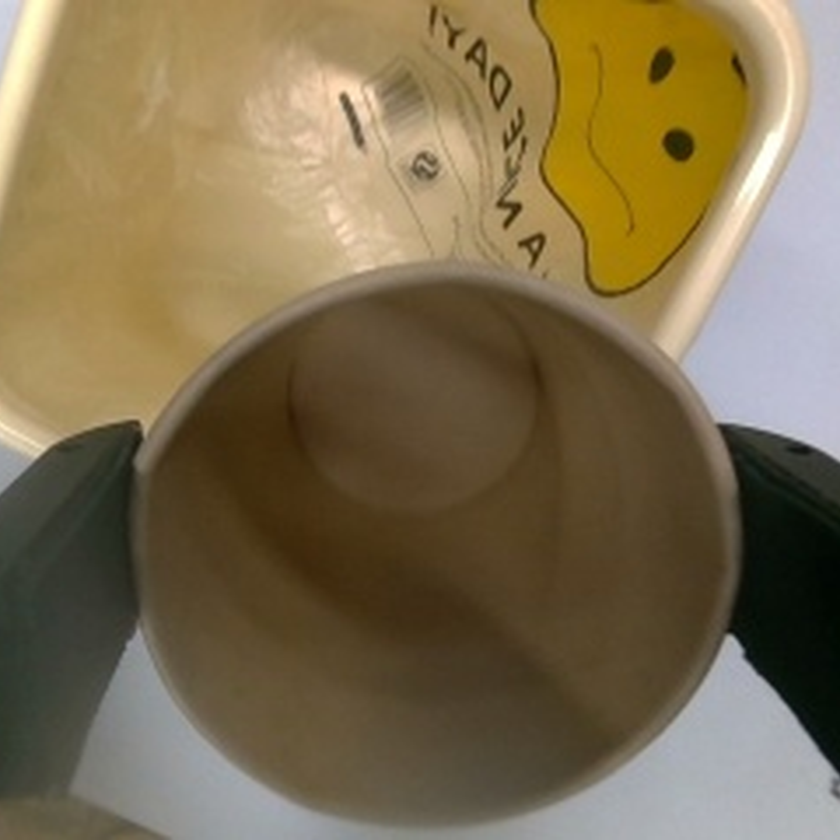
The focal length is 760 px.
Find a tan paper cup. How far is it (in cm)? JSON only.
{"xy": [432, 516], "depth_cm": 16.4}
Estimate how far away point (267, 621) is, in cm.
10.3
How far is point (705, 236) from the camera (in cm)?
15.9
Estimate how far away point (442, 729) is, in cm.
9.6
